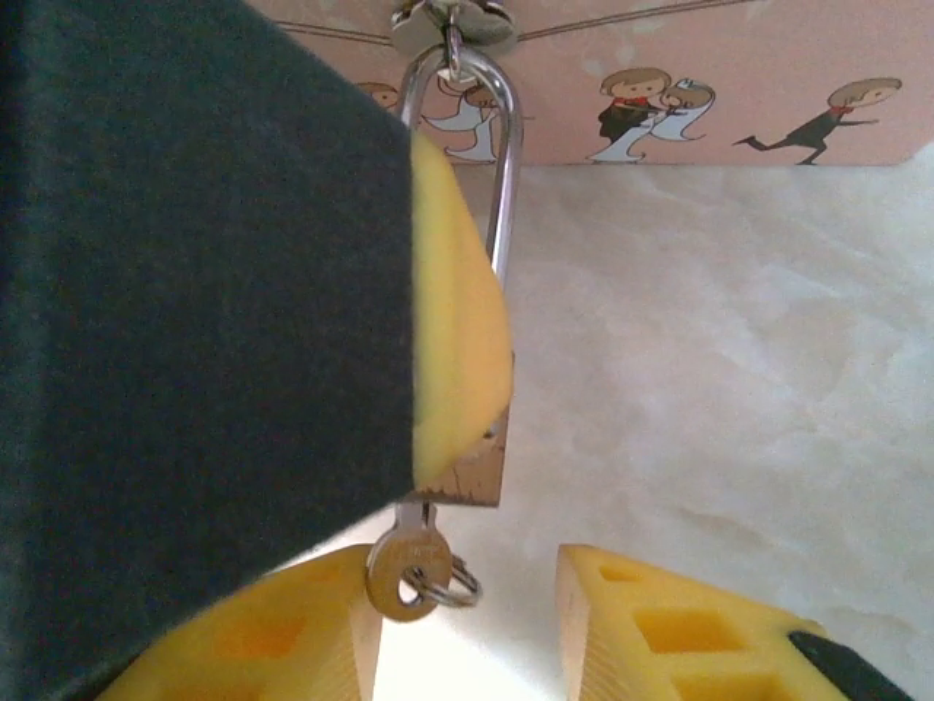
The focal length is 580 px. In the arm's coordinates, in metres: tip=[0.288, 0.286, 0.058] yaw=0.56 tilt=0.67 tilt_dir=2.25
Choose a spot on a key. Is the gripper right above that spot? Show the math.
Key: pixel (409, 562)
Where the gripper would land: (471, 573)
Gap right in the picture: about -0.009 m
Gap up in the picture: about 0.003 m
Picture right, in the arm's axes = (cos(yaw), sin(yaw)) = (cos(0.56), sin(0.56)) = (0.847, 0.531)
Picture up, in the arm's axes = (-sin(yaw), cos(yaw)) = (-0.531, 0.847)
Move = gap right * picture right + gap up * picture up = -0.009 * (0.847, 0.531) + 0.003 * (-0.531, 0.847) = (-0.009, -0.002) m
Goal = tip + move = (0.288, 0.286) + (-0.009, -0.002) = (0.279, 0.284) m
Length of the move = sqrt((-0.009)^2 + (-0.002)^2) = 0.009 m
Lined up (within 0.02 m)? 0.009 < 0.02, so yes
